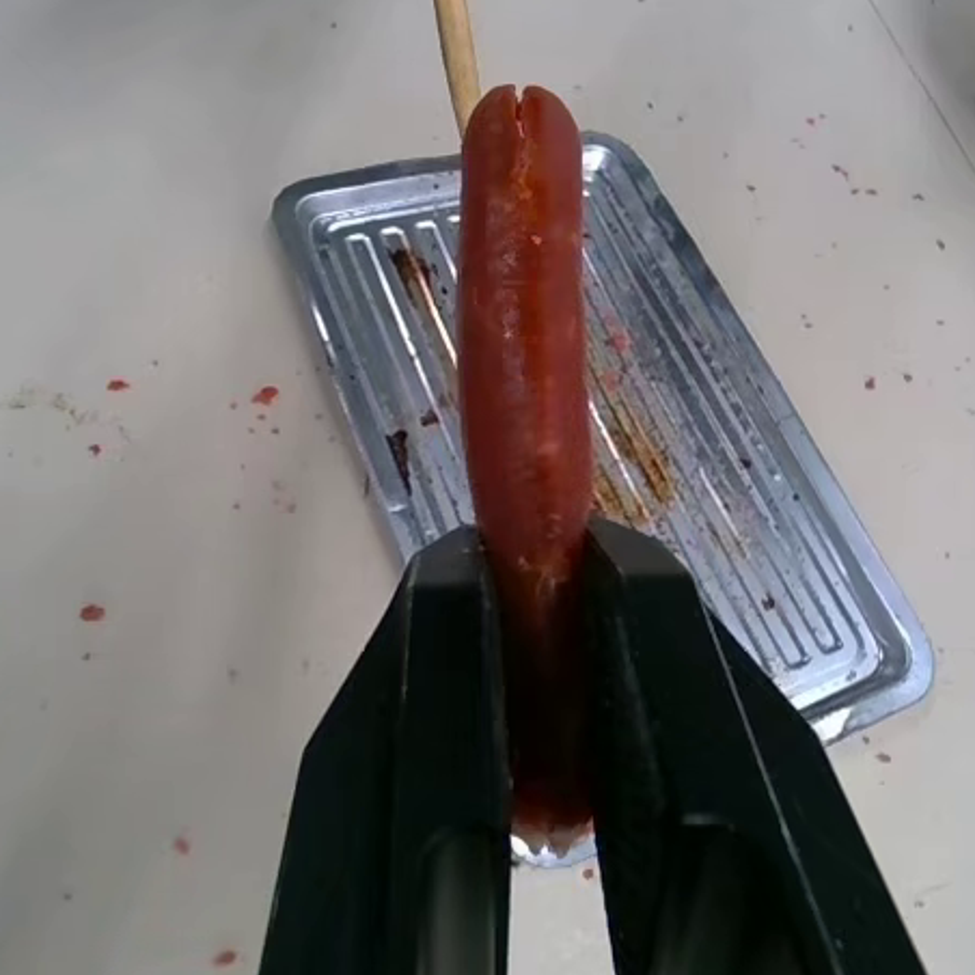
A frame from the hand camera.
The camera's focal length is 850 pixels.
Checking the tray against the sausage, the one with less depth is the sausage.
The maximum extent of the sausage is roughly 9cm.
